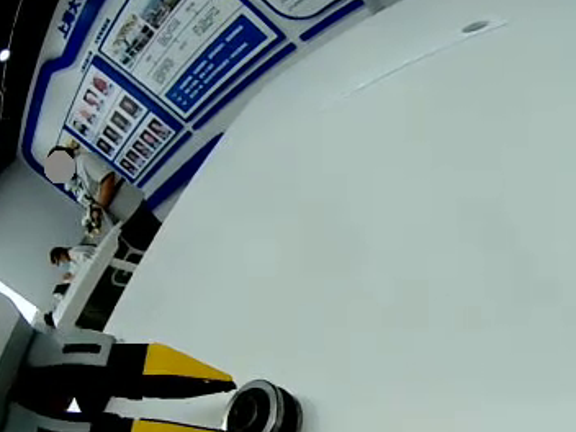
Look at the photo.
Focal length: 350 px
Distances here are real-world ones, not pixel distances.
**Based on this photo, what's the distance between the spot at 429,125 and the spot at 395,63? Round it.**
9 inches

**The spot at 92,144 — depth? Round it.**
124 inches

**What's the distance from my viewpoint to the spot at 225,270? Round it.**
13 inches

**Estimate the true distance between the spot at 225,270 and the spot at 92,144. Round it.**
139 inches

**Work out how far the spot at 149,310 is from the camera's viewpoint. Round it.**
17 inches

